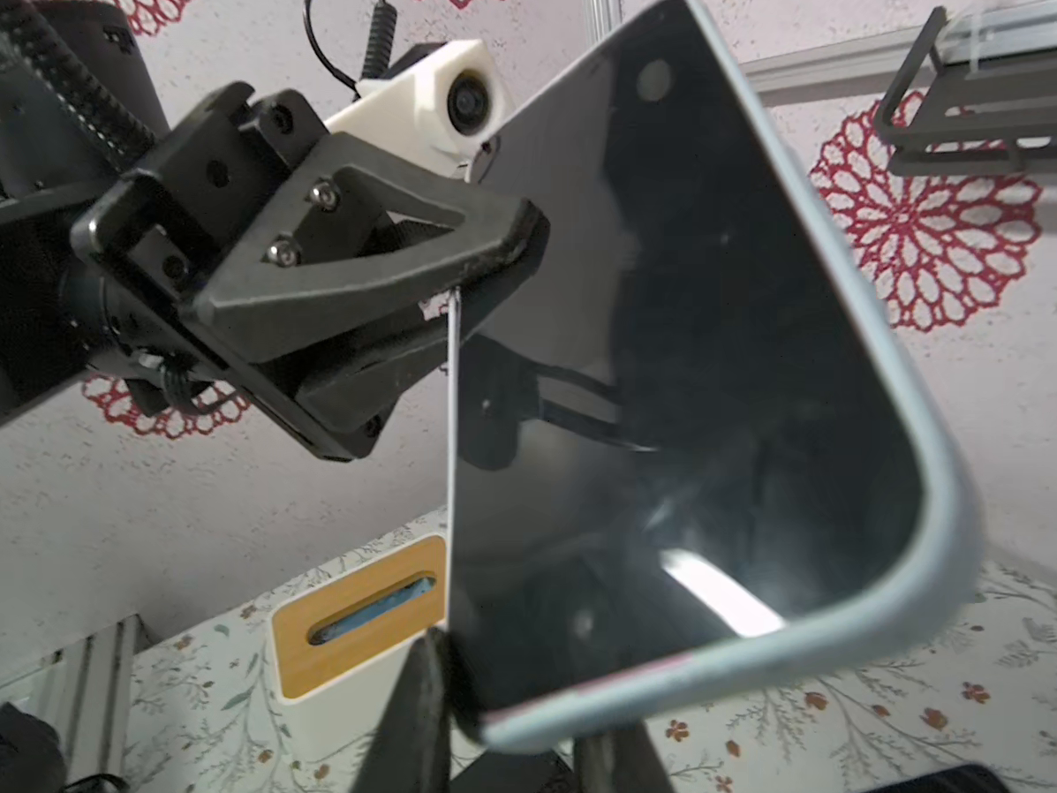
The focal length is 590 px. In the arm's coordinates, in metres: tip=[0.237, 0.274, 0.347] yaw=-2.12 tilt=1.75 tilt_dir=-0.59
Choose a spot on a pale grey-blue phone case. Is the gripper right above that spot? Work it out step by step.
Pale grey-blue phone case: pixel (894, 393)
Spot straight below the gripper: (519, 682)
Gap right in the picture ≈ 0.054 m
Gap up in the picture ≈ -0.009 m, after correcting for the viewing angle (in raw pixels, the point is above the landing spot)
Picture right, in the arm's axes = (cos(yaw), sin(yaw)) = (cos(-2.12), sin(-2.12)) = (-0.522, -0.853)
Picture up, in the arm's axes = (-sin(yaw), cos(yaw)) = (0.853, -0.522)
Move = gap right × picture right + gap up × picture up = 0.054 × (-0.522, -0.853) + (-0.009) × (0.853, -0.522) = (-0.036, -0.041) m
Goal = tip + move = (0.237, 0.274) + (-0.036, -0.041) = (0.201, 0.233) m
Length of the move = √((-0.036)² + (-0.041)²) = 0.055 m
Lined up (within 0.02 m)? 0.055 ≥ 0.02, so no
